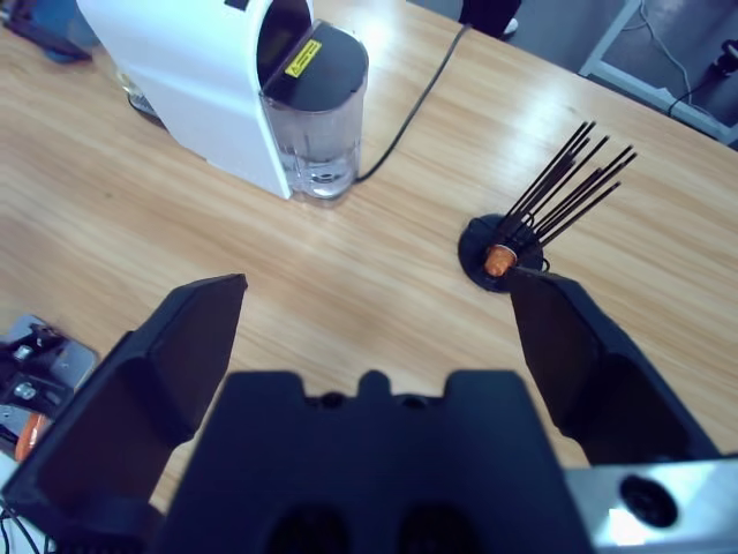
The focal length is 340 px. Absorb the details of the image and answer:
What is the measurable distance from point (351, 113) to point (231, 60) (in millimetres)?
107

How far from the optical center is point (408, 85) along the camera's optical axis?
1.707ft

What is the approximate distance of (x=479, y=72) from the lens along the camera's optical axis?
53.7 centimetres

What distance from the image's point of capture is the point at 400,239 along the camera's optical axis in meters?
0.450

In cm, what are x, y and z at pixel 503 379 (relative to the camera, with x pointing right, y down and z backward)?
(2.1, 1.4, -5.7)

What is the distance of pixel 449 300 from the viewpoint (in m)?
0.432

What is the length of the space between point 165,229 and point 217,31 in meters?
0.252

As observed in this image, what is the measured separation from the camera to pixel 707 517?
1.64 inches

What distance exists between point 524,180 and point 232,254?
410 millimetres

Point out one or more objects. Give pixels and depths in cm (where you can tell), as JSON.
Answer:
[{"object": "black wire capsule stand", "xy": [505, 255]}, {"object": "white coffee machine", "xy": [189, 69], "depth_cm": 30.4}]

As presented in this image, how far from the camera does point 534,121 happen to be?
0.517 meters

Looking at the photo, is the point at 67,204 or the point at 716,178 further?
the point at 716,178

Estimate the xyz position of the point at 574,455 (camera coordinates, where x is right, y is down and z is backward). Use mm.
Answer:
(220, 182, -380)

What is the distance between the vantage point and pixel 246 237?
1.430ft

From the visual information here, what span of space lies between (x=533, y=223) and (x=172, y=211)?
46.8 cm

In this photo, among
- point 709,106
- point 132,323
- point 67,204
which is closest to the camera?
point 132,323

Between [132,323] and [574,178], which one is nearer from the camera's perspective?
[132,323]

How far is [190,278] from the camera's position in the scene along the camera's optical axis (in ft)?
1.364
